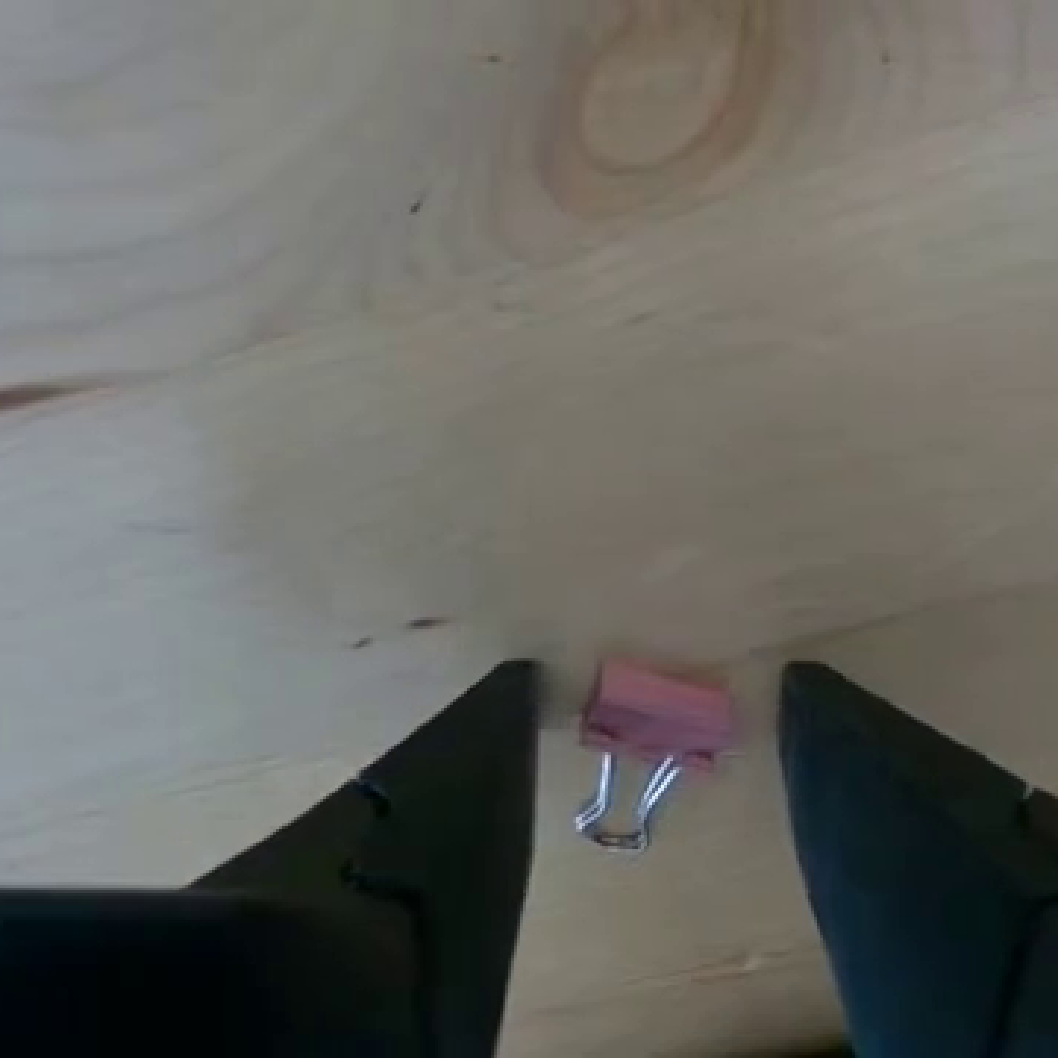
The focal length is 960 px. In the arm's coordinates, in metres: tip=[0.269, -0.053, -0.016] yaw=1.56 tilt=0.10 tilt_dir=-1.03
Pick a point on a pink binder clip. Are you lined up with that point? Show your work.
Pink binder clip: at (656, 706)
Going straight down, the gripper lands at: (663, 704)
Gap right in the picture ≈ -0.001 m
Gap up in the picture ≈ 0.003 m
Picture right, in the arm's axes = (cos(yaw), sin(yaw)) = (cos(1.56), sin(1.56)) = (0.011, 1.000)
Picture up, in the arm's axes = (-sin(yaw), cos(yaw)) = (-1.000, 0.011)
Move = gap right × picture right + gap up × picture up = -0.001 × (0.011, 1.000) + 0.003 × (-1.000, 0.011) = (-0.003, -0.001) m
Target = tip + move = (0.269, -0.053) + (-0.003, -0.001) = (0.266, -0.054) m
Length of the move = √((-0.003)² + (-0.001)²) = 0.003 m
Lined up (within 0.02 m)? 0.003 < 0.02, so yes
